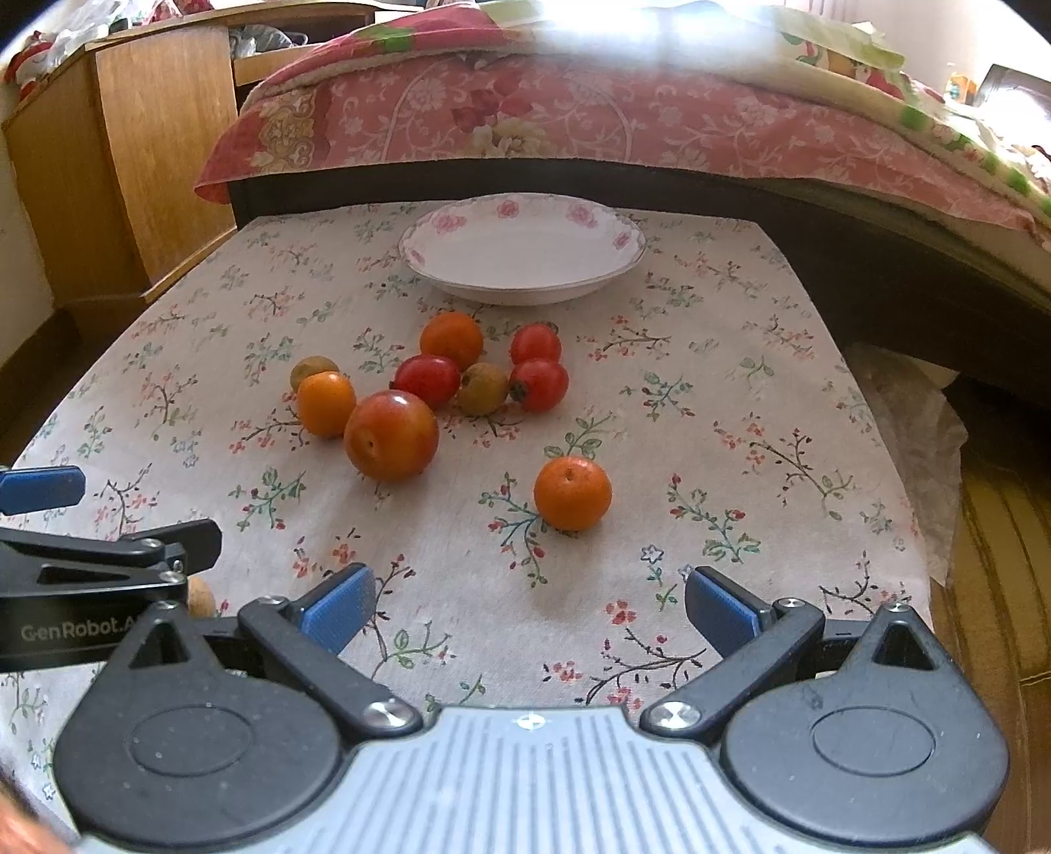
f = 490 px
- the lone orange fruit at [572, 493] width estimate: 3.2 centimetres
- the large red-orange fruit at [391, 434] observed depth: 20.2 centimetres
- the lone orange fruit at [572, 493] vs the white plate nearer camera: the lone orange fruit
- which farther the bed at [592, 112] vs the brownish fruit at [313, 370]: the bed
